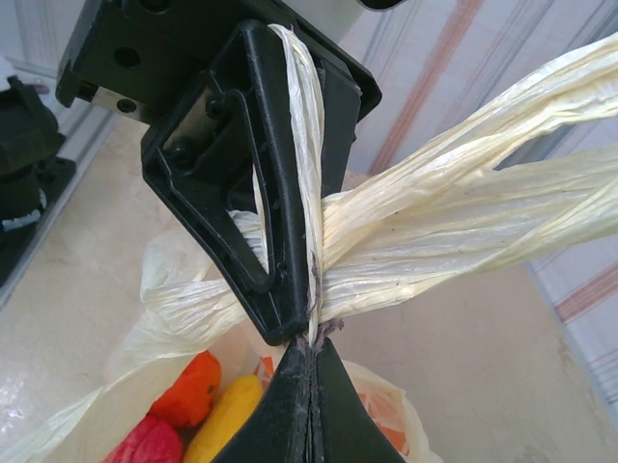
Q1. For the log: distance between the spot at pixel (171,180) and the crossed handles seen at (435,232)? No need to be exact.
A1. 0.08 m.

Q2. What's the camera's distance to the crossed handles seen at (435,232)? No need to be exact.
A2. 0.09 m.

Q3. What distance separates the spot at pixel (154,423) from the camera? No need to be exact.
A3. 0.28 m.

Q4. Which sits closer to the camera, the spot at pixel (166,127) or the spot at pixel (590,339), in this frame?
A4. The spot at pixel (166,127).

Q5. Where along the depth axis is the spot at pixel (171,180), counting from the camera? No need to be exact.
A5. 0.12 m.

